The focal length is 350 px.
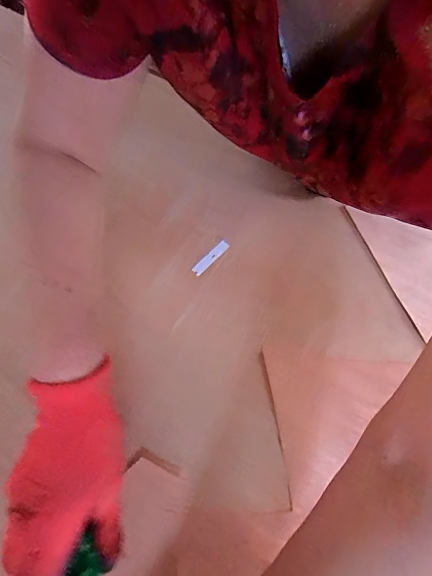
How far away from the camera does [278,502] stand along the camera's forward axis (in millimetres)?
331

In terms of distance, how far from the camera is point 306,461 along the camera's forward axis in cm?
34.6

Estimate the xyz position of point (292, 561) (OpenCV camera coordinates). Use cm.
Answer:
(5.4, 19.4, 25.0)

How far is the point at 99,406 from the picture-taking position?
0.27m

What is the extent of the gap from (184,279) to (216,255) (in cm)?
5.2

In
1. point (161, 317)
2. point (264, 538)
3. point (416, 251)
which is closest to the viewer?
point (264, 538)

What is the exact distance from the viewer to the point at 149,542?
311mm

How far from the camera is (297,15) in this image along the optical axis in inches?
8.59

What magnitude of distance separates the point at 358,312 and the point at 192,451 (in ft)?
0.81

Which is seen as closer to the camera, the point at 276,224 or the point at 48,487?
the point at 48,487

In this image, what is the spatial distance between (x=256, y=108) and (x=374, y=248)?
260 millimetres

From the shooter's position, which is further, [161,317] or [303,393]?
[161,317]

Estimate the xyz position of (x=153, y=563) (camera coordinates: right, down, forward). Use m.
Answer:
(-0.054, 0.238, 0.303)

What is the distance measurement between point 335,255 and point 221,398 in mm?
238

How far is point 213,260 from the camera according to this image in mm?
447

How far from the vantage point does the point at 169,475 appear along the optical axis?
1.109 ft

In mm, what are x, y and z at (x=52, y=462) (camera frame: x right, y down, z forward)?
(-115, 122, 247)

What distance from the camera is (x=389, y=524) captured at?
0.21 m

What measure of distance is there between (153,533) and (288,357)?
0.21m

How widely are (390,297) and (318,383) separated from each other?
5.69 inches

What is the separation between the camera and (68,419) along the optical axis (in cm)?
25.9

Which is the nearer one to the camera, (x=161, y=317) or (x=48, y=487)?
(x=48, y=487)

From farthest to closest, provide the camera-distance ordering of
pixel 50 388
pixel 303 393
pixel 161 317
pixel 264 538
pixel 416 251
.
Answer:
pixel 416 251 → pixel 161 317 → pixel 303 393 → pixel 264 538 → pixel 50 388
